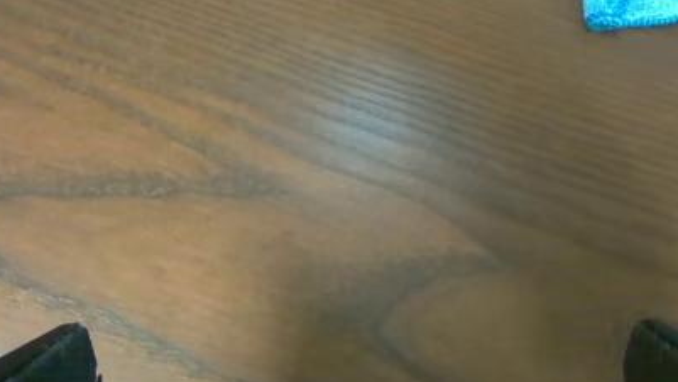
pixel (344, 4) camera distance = 228 mm.
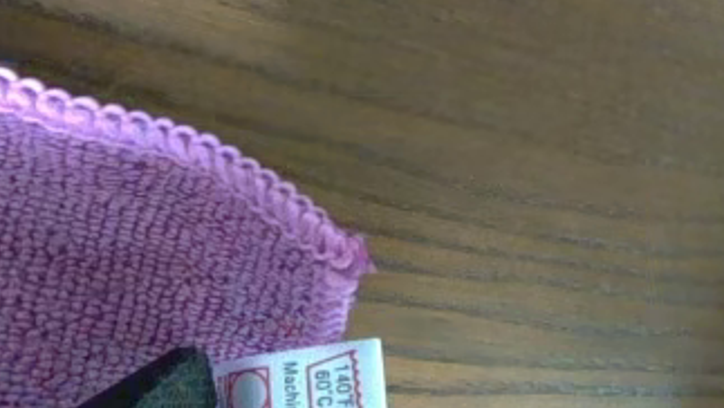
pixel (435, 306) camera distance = 130 mm.
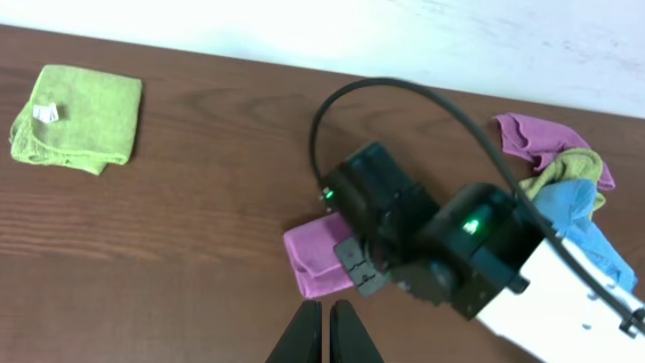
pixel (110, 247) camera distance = 463 mm.
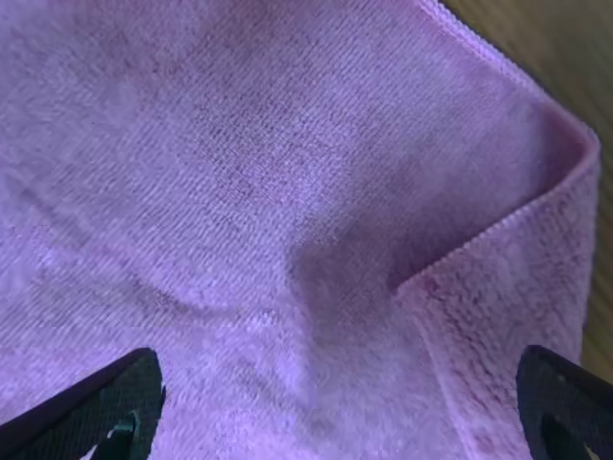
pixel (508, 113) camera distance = 152 mm.
